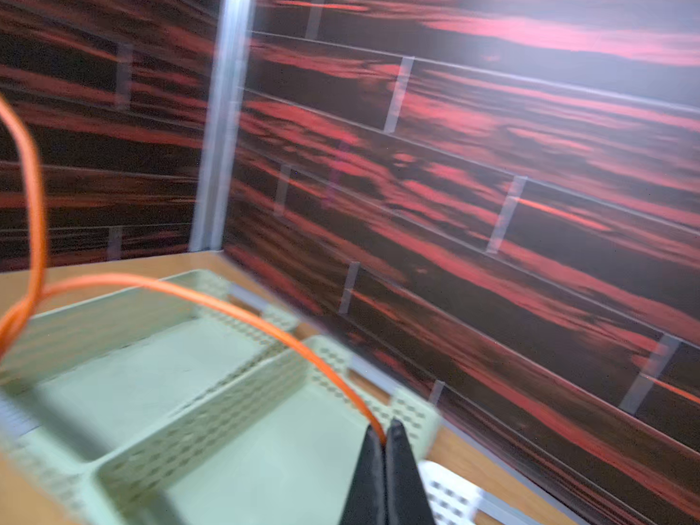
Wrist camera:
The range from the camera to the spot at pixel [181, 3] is 26.0 in.
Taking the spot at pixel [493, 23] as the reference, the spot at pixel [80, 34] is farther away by 6.6 in.
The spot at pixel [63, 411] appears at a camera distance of 15.4 in.
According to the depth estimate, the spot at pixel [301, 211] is 26.9 in from the camera.
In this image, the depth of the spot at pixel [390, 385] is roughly 17.1 in.
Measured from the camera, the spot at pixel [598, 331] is 15.2 in away.
